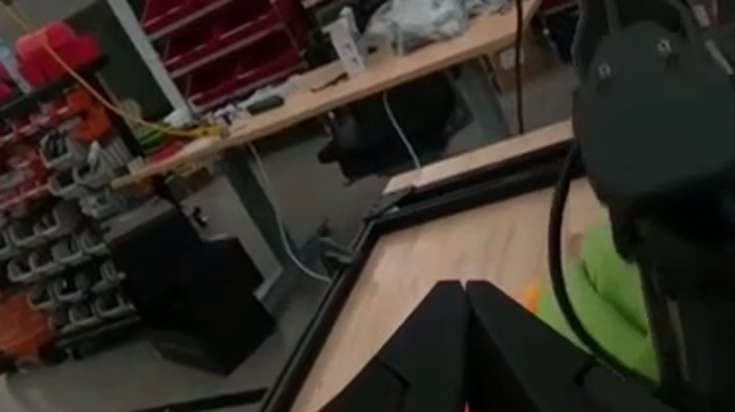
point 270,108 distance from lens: 2507 mm
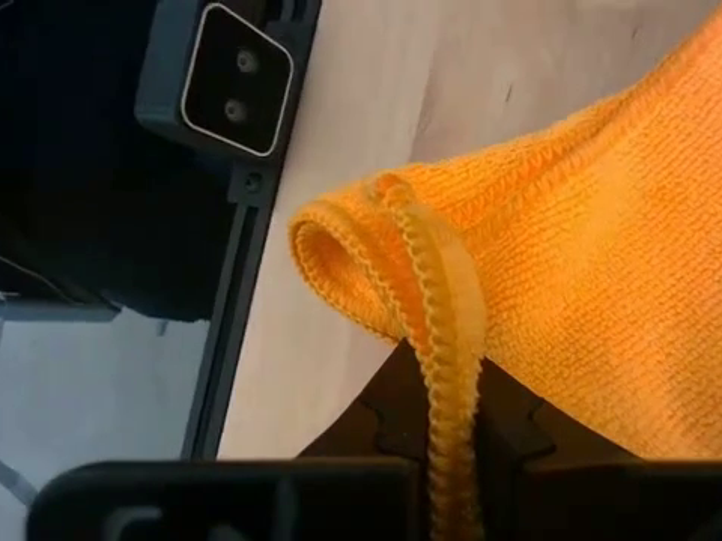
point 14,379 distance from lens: 1743 mm
